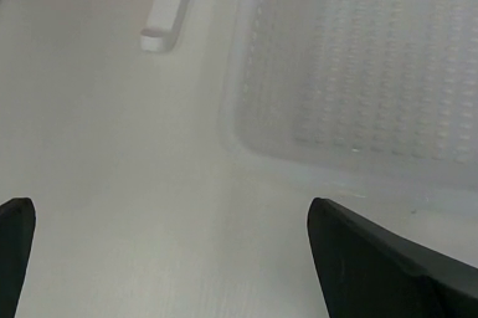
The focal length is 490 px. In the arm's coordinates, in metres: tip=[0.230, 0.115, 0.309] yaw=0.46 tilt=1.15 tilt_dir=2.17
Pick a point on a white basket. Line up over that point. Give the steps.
White basket: at (397, 71)
Where the gripper would land: (281, 249)
Offset right in the picture ≈ 0.110 m
Offset up in the picture ≈ 0.148 m
Picture right, in the arm's axes = (cos(yaw), sin(yaw)) = (cos(0.46), sin(0.46)) = (0.896, 0.444)
Picture up, in the arm's axes = (-sin(yaw), cos(yaw)) = (-0.444, 0.896)
Move = offset right × picture right + offset up × picture up = 0.110 × (0.896, 0.444) + 0.148 × (-0.444, 0.896) = (0.033, 0.181) m
Goal = tip + move = (0.230, 0.115) + (0.033, 0.181) = (0.263, 0.296) m
Length of the move = √(0.033² + 0.181²) = 0.184 m
Lined up before moving (within 0.02 m)? 0.184 ≥ 0.02, so no
